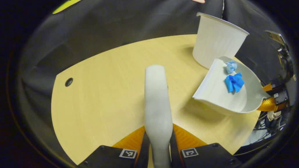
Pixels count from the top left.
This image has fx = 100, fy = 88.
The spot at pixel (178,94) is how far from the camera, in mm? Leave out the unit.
300
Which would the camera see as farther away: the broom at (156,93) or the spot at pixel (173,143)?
broom at (156,93)
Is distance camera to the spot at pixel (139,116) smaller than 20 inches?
yes
